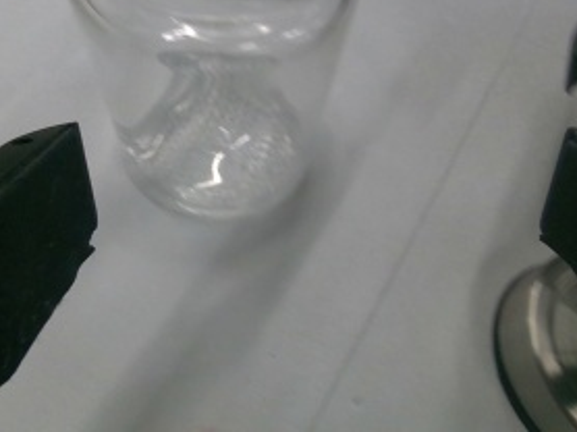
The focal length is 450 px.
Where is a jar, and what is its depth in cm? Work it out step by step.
Position in the image: (204, 125)
Endpoints: (100, 75), (331, 75)
Size in pixels = 331 - 100 = 231 px
Real size ≈ 10.2 cm
Depth = focal length · real size / size in pixels = 450 · 10.2 / 231 = 19.9 cm
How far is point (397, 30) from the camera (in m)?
0.234
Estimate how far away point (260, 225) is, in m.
0.167
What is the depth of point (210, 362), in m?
0.140
